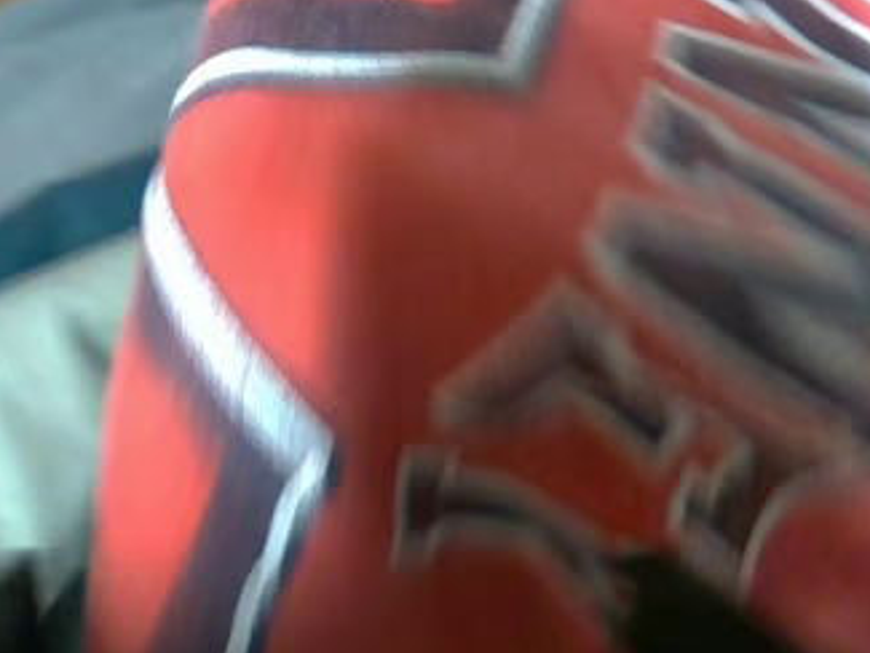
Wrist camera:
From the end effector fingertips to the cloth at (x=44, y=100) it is 17.2 centimeters.
